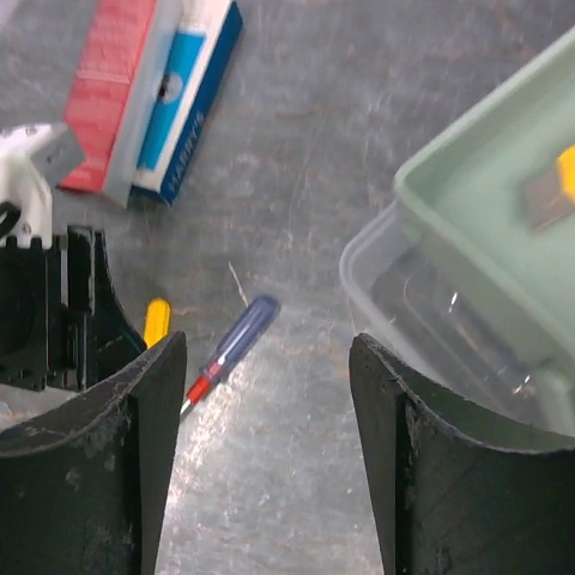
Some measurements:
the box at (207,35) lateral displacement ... Left: 0.051 metres.
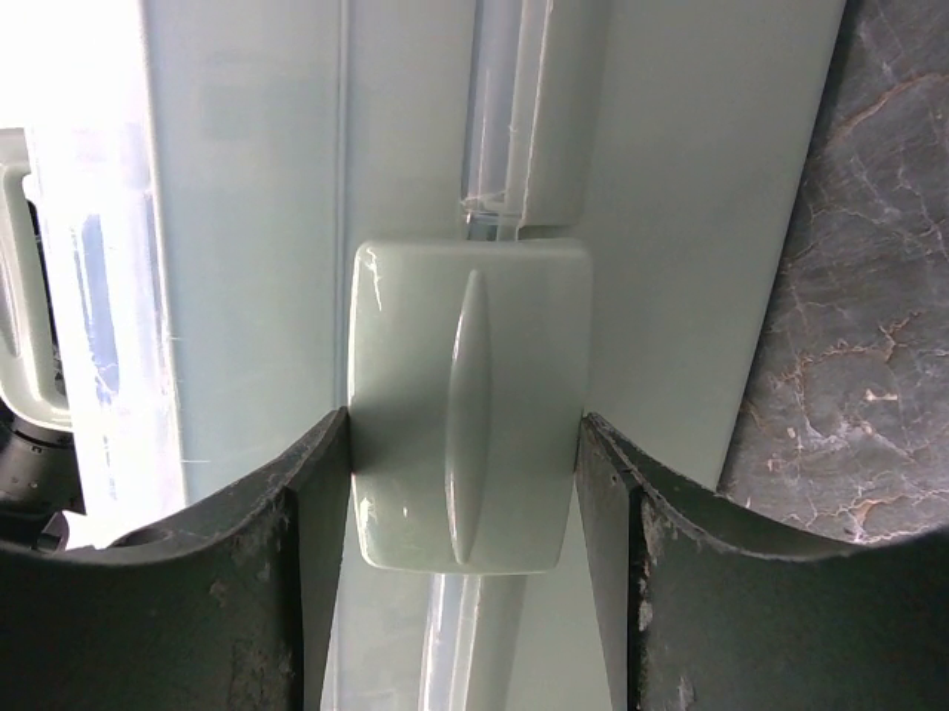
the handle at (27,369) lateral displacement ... Left: 0.217 metres.
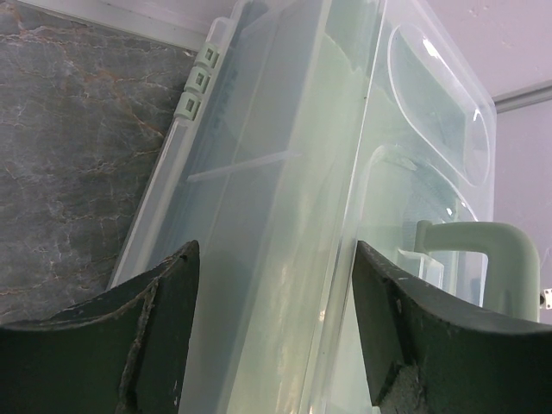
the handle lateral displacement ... Right: 0.111 metres.
